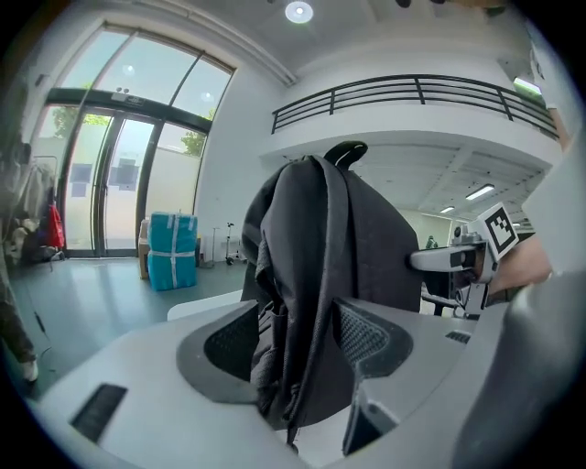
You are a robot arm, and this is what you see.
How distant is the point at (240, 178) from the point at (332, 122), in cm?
200.0 cm
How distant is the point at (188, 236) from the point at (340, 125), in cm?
255.8 cm
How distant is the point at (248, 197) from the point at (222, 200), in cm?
59.3 cm
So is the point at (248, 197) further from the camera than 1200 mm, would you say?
yep
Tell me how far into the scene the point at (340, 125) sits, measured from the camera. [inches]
67.9 in
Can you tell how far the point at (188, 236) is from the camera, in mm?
1354 mm
